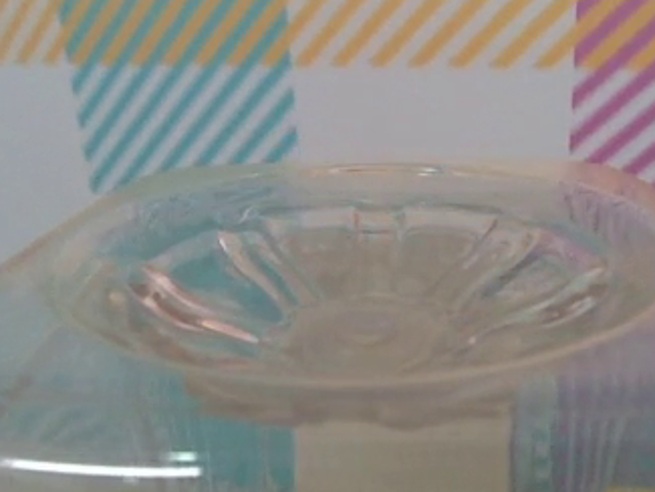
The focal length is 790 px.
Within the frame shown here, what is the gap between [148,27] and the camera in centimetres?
26.7

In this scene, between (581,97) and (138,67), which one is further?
(138,67)

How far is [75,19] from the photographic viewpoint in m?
0.277

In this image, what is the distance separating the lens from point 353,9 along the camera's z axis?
239mm

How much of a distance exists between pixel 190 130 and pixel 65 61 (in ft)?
0.175

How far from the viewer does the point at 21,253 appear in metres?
0.326

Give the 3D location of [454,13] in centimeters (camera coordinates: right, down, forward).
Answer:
(3.7, -6.7, 22.8)

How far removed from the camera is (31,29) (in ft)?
0.935

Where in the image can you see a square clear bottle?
(363, 345)

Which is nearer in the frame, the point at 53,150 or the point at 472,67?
the point at 472,67

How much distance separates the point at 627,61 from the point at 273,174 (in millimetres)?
117

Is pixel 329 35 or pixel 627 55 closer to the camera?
pixel 627 55

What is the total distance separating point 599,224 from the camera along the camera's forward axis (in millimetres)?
231

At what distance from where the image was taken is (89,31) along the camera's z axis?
10.88 inches

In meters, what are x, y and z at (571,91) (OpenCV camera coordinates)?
(0.070, -0.044, 0.224)

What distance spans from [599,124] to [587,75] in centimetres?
1.4

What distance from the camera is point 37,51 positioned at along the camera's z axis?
0.287 meters
